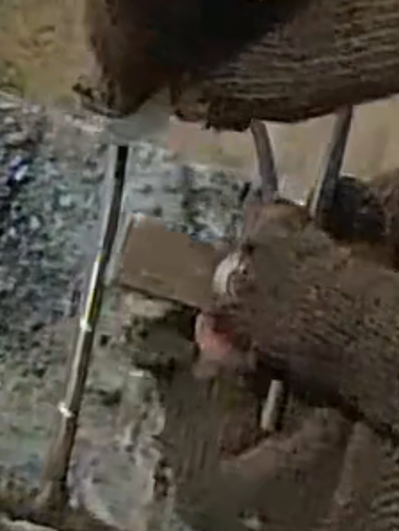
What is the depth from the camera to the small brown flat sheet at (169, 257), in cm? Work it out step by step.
Opposite edges: (115, 261), (215, 292)
Actual span across the view ≈ 2.5 cm
Span in pixels = √((215 − 115)² + (292 − 261)²) = 105 px
Focal length ≈ 1040 px
Depth = focal length × actual span / span in pixels = 1040 × 2.5 / 105 = 24.8 cm
